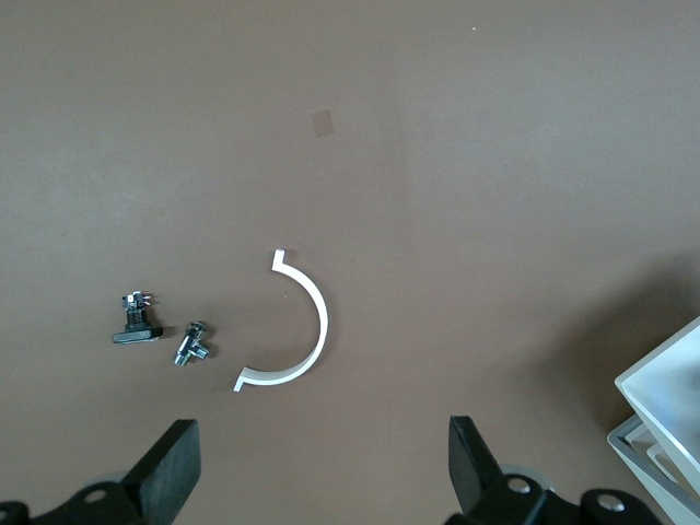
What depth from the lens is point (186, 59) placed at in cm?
51.4

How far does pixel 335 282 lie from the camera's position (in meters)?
0.551

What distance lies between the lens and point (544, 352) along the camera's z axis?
0.562m

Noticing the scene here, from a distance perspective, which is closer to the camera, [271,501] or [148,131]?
[148,131]

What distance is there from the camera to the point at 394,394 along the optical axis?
0.571 metres

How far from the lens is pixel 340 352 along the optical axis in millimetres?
564

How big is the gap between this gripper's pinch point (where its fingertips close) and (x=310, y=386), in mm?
420

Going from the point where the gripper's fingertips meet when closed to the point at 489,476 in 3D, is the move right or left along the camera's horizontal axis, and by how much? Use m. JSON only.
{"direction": "right", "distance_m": 0.047}

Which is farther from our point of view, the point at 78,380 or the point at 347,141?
the point at 78,380

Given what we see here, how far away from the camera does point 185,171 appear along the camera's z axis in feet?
1.748

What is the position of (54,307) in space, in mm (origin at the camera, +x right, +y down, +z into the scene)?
(-398, 54, 558)

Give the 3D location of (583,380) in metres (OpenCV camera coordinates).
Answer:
(0.310, 0.152, 0.567)

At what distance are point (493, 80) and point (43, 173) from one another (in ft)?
1.893

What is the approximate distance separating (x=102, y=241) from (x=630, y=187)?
679mm

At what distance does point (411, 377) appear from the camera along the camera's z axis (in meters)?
0.568

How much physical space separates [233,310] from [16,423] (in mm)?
347

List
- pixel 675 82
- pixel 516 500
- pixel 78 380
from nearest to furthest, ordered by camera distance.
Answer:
pixel 516 500
pixel 675 82
pixel 78 380

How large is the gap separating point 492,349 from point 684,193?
311 mm

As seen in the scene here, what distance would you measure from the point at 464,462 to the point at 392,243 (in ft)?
1.393

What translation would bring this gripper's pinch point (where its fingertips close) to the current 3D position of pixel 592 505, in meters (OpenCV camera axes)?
(0.065, -0.008, -0.069)

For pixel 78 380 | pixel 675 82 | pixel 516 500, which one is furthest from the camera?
pixel 78 380

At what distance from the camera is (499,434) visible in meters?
0.578

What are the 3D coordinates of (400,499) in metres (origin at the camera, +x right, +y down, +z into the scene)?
(0.067, 0.326, 0.591)

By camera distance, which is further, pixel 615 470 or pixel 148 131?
pixel 615 470

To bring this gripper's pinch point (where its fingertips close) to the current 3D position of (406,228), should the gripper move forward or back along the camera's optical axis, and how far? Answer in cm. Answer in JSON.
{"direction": "forward", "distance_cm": 37.6}

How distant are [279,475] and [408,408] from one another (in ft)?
0.669

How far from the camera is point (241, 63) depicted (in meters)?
0.515
